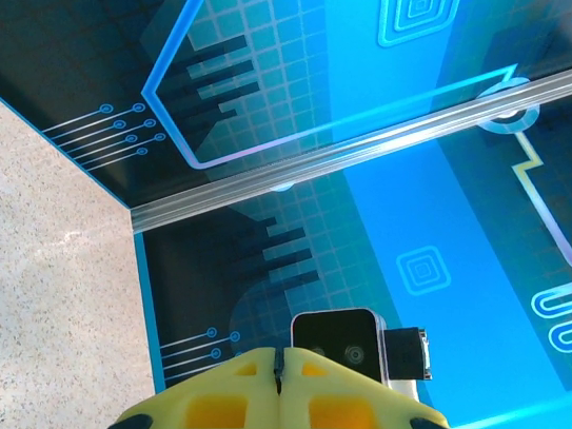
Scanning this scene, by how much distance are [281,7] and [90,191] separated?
15.23 inches

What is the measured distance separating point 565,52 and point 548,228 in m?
0.321

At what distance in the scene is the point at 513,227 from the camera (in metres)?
0.716

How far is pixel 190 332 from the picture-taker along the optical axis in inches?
28.52

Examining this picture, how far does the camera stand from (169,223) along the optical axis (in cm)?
81.3

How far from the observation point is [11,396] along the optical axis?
34.7cm

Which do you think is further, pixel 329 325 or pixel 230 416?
pixel 329 325

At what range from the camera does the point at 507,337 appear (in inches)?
25.58

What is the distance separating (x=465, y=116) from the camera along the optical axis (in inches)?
31.25

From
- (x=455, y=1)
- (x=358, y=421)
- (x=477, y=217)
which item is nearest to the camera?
(x=358, y=421)

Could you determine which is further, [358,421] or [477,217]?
[477,217]

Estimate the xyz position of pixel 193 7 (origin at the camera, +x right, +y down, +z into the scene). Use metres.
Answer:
(-0.106, -0.237, 0.468)

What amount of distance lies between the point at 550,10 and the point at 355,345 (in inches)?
27.47

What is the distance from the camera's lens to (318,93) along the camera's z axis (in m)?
0.660

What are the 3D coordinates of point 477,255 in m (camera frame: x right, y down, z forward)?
(0.328, 0.070, 0.707)

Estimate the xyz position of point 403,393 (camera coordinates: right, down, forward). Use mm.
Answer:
(52, 80, 182)

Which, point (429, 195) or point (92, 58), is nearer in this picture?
point (92, 58)

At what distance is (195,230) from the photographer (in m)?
0.801

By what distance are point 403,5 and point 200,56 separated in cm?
28.0

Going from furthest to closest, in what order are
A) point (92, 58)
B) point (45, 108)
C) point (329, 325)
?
point (45, 108) > point (92, 58) > point (329, 325)

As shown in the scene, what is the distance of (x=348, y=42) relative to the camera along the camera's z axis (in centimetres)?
58.5

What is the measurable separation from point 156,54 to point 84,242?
270mm

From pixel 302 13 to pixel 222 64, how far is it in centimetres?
12.3
